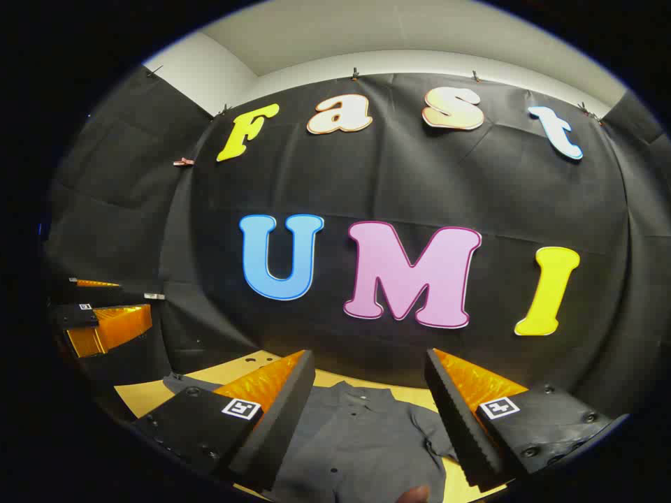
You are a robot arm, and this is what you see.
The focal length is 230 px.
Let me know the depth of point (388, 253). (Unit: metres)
0.586 metres
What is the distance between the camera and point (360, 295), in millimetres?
626 millimetres
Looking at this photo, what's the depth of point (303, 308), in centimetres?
71.7 centimetres
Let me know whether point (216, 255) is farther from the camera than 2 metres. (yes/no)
No
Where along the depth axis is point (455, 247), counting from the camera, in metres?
0.516 metres
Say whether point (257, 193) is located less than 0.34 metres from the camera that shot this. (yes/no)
No
